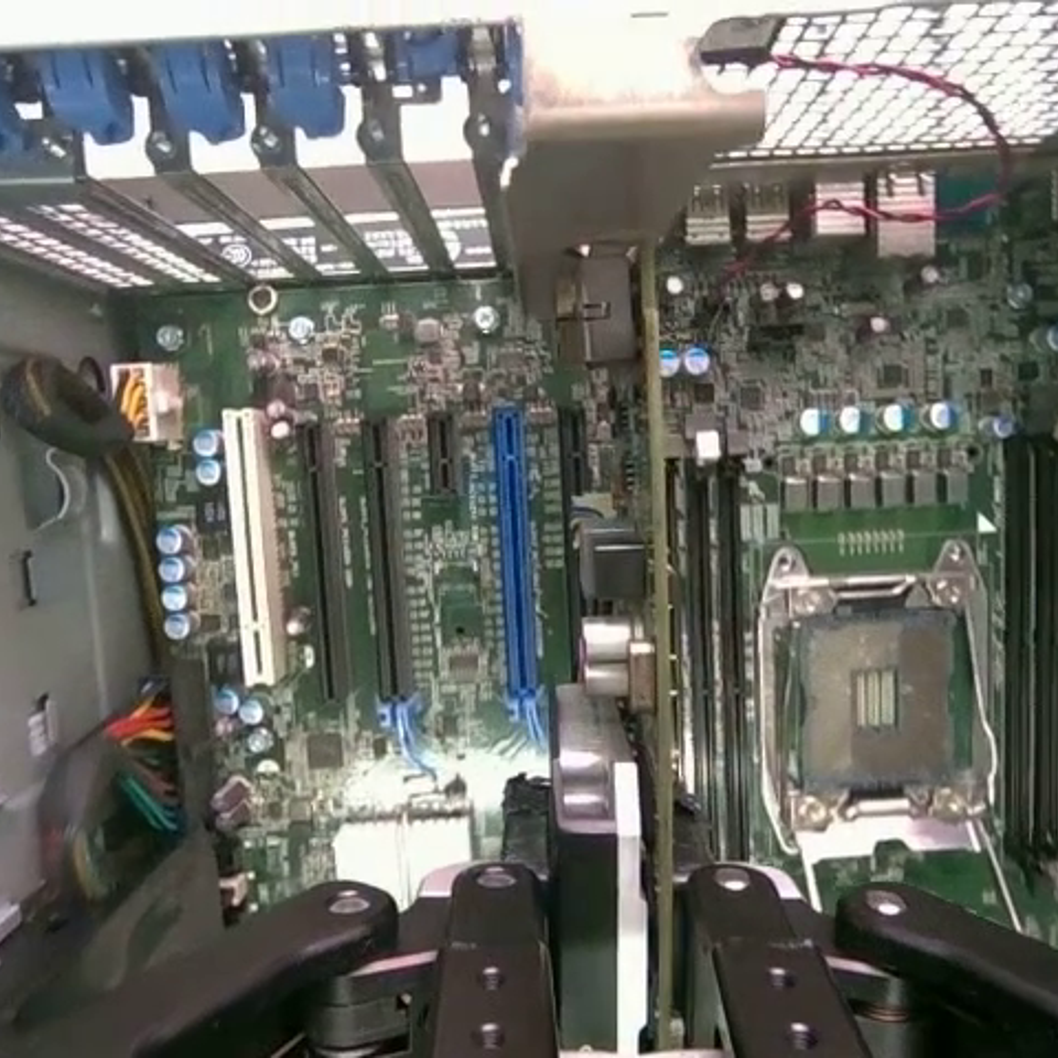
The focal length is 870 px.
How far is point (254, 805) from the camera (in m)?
0.287
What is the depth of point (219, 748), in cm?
28.4
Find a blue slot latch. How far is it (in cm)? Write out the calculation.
Pixel: (201, 89)
Edge pixels: (164, 103), (237, 78)
Apparent span = √((237 − 164)² + (103 − 78)²) = 77 px
True span ≈ 1.4 cm
Distance = focal length × true span ÷ apparent span = 870 × 1.4 ÷ 77 = 15.8 cm
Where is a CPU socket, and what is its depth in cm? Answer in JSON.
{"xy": [873, 708], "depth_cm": 28.6}
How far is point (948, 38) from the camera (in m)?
0.156
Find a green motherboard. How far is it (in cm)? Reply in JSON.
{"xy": [882, 417], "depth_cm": 27.1}
